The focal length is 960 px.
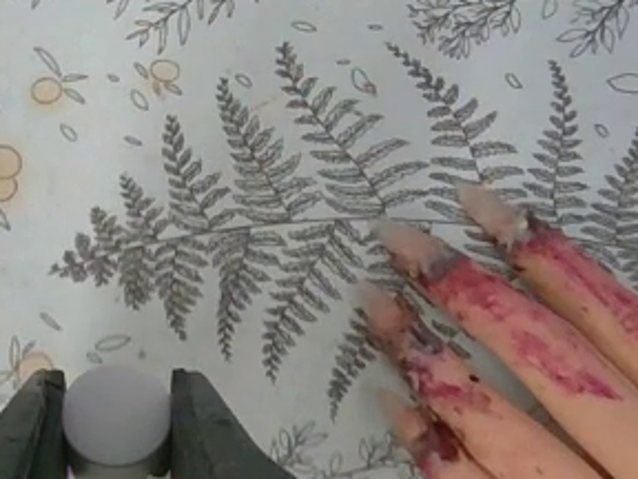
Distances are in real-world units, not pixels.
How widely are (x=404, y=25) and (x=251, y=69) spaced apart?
43 millimetres

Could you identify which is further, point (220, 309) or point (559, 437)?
point (220, 309)

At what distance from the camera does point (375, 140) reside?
267mm

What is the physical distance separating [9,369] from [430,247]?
113 mm

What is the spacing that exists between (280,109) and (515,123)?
0.203 ft

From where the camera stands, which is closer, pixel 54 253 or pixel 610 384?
pixel 610 384

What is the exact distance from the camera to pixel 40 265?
0.25m

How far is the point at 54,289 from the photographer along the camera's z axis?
9.86 inches

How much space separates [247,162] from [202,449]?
0.16m

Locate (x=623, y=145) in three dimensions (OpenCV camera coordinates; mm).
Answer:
(77, -24, 271)

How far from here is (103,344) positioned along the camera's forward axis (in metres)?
0.25

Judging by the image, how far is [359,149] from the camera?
266 mm

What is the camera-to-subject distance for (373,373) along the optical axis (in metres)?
0.25

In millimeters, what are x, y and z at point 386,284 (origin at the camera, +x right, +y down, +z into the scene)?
(16, 12, 257)

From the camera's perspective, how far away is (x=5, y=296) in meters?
0.25

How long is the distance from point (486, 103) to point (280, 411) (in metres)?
0.10

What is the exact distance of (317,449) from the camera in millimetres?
246

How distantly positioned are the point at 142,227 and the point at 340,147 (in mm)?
57

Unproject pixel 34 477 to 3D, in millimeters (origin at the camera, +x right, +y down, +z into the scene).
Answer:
(-30, 25, 98)

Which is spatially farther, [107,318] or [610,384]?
[107,318]

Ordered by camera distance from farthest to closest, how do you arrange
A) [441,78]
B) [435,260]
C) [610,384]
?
[441,78] > [435,260] > [610,384]

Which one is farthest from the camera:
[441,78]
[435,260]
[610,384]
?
[441,78]

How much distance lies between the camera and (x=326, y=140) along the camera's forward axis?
0.27m
